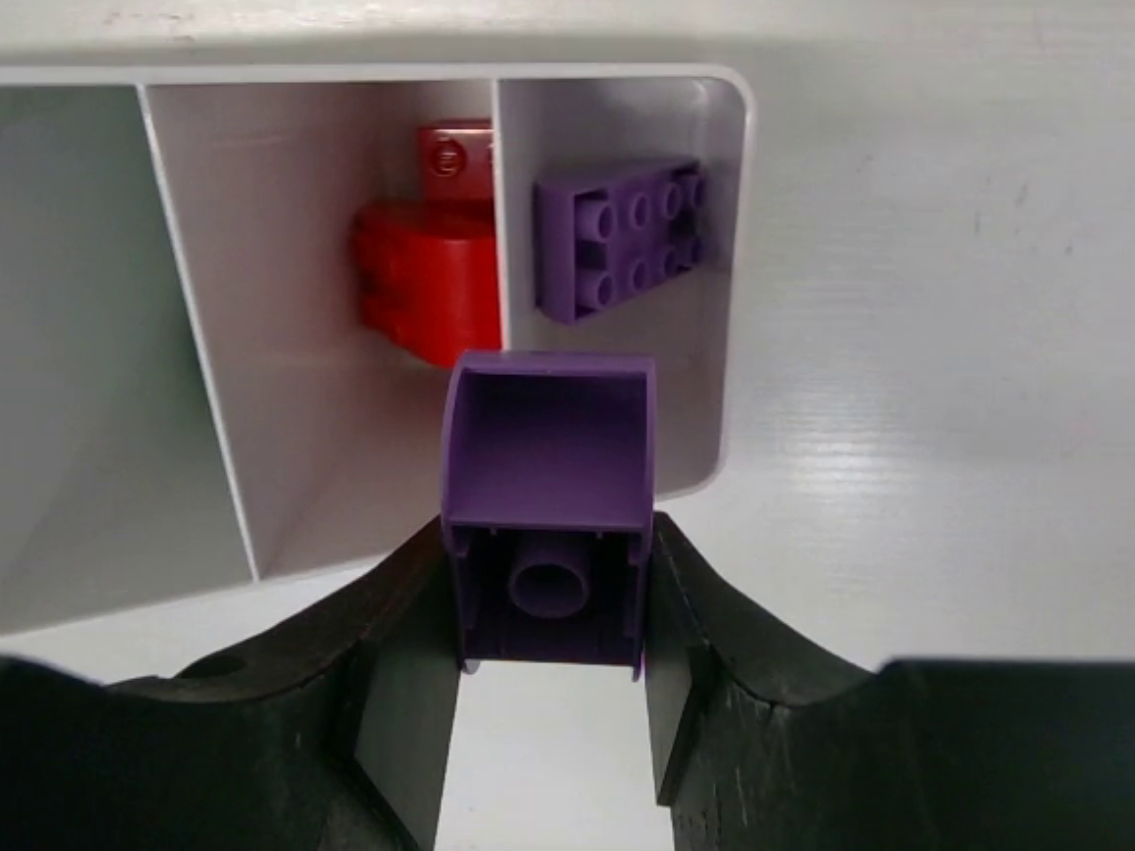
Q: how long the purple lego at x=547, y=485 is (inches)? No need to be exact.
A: close to 2 inches
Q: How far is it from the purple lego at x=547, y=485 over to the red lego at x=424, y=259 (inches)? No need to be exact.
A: The distance is about 3 inches.
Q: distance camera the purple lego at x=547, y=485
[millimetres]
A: 116 millimetres.
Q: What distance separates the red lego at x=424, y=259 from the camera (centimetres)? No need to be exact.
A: The red lego at x=424, y=259 sits about 18 centimetres away.
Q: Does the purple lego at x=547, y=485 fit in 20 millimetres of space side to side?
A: nope
